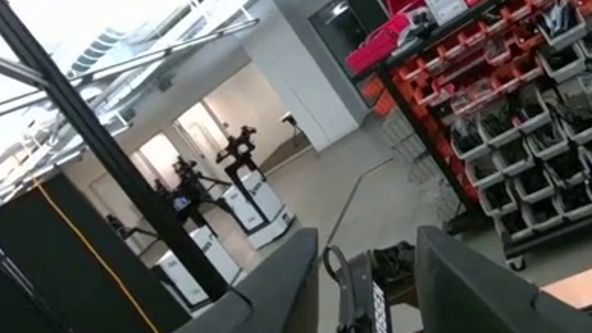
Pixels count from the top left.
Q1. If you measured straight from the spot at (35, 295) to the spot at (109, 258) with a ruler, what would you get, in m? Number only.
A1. 0.38

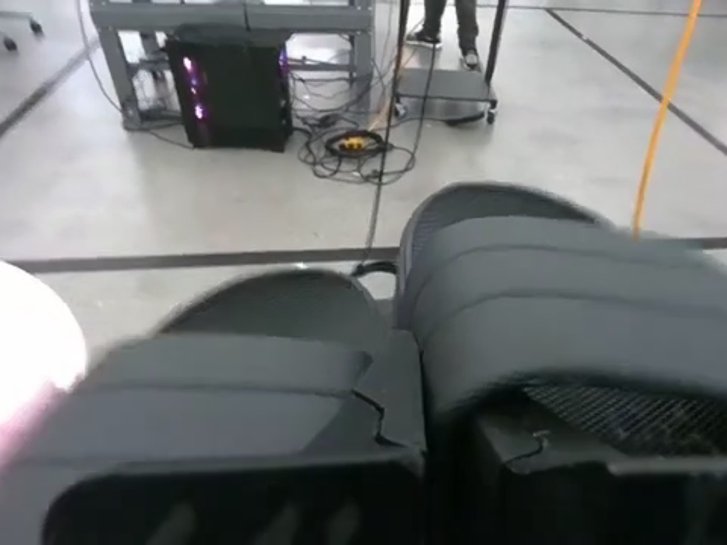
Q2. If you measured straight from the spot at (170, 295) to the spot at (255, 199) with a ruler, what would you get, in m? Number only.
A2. 0.59

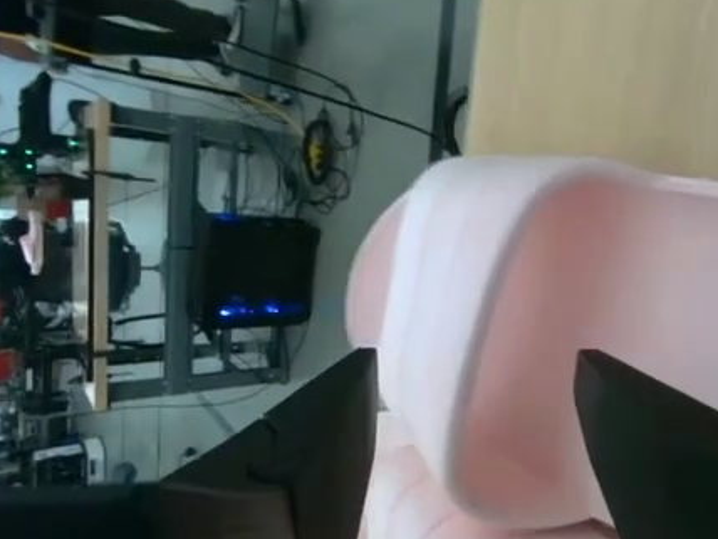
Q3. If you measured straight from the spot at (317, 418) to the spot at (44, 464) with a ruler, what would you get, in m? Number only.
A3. 5.30

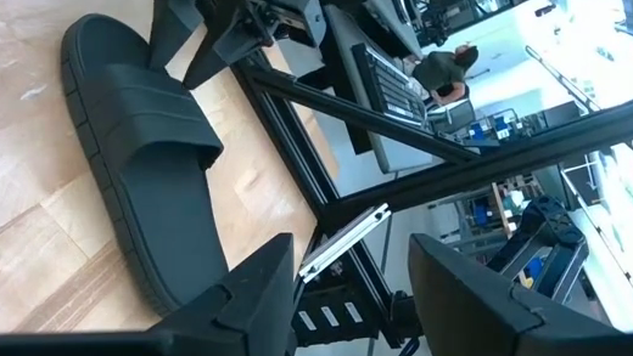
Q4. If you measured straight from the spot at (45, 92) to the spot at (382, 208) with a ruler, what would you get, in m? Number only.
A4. 0.41

